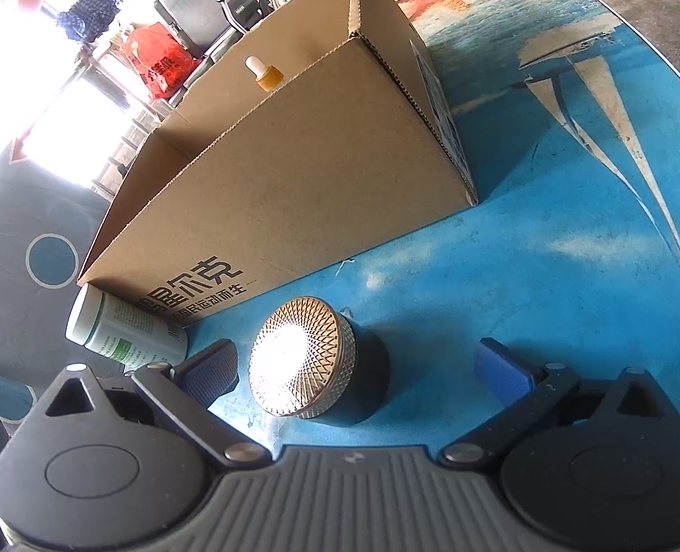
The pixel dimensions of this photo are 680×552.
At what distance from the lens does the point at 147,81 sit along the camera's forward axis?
48.75 inches

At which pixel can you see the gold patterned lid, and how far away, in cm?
[317,363], 14.1 cm

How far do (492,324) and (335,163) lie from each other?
106mm

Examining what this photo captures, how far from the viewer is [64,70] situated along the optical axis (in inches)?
51.33

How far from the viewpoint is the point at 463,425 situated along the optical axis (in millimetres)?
150

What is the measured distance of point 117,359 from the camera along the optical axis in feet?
0.938

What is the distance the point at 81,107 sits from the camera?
138.5 cm

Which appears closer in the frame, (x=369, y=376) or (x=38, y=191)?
(x=369, y=376)

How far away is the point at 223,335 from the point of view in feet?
0.993

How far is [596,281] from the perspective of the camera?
0.136 metres

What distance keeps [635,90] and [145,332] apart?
40.9 cm

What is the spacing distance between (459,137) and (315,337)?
163 mm

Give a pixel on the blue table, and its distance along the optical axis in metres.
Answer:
(574, 261), 0.147 metres

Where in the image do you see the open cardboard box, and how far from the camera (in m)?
(300, 186), 0.186 m

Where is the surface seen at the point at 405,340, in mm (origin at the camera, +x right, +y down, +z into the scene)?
(34, 34, 190)

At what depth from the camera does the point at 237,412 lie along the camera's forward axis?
249 millimetres

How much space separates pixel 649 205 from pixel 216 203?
0.224m

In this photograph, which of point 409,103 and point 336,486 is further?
point 409,103

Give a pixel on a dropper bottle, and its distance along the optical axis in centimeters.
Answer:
(262, 71), 28.7 centimeters

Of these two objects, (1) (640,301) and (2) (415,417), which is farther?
(2) (415,417)

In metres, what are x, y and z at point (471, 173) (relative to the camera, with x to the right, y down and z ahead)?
(0.079, -0.061, 0.208)
